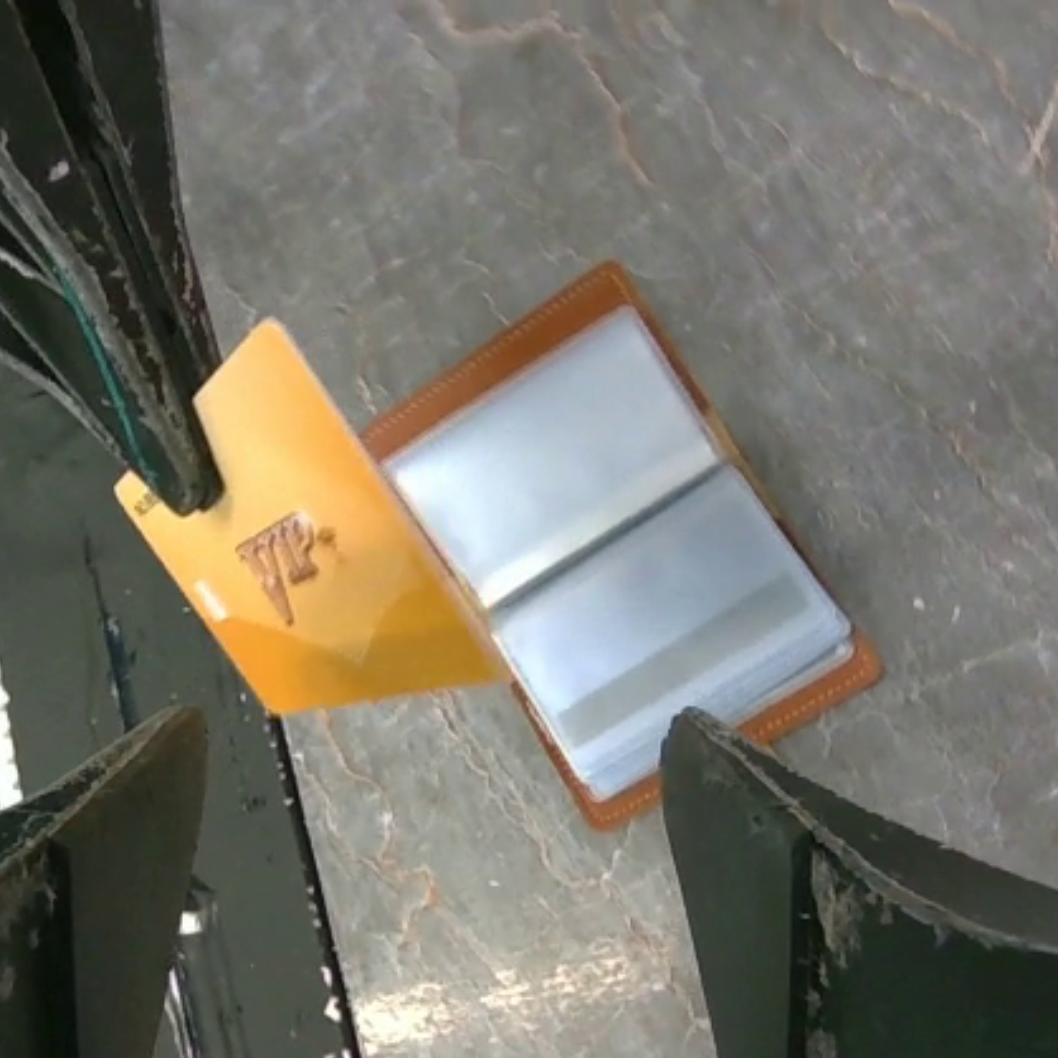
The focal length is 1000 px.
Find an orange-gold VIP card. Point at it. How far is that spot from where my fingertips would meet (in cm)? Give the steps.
Where the fingertips would meet: at (429, 728), depth ≈ 14.9 cm
Orange-gold VIP card: at (310, 570), depth ≈ 14.5 cm
Forward = object depth - fingertip depth = 14.5 - 14.9 = -0.4 cm
Right of the fingertips ≈ -1.7 cm
Down from the fingertips ≈ -2.3 cm
Total distance = √(forward² + right² + down²) = √((-0.4)² + (-1.7)² + (-2.3)²) = 2.9 cm
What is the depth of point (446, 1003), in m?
0.337
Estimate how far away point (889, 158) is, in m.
0.319
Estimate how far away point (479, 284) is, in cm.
36.0
